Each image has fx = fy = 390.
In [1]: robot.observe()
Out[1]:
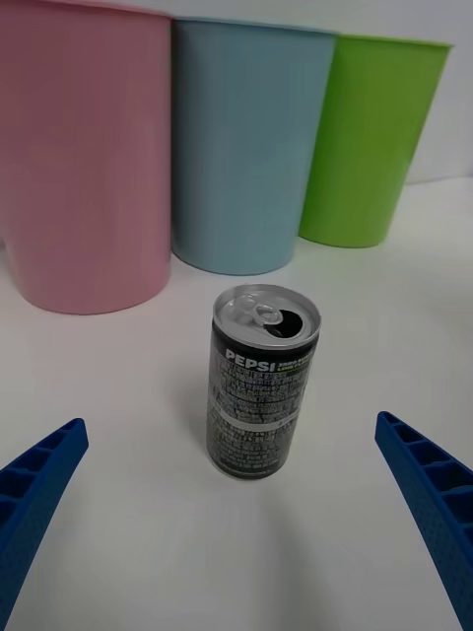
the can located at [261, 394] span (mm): 112
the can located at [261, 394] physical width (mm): 51
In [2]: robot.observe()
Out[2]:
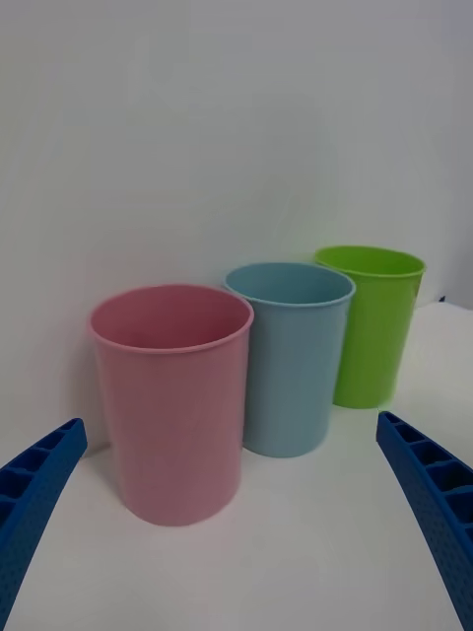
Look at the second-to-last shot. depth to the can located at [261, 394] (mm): 183
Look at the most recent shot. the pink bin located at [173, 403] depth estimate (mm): 348
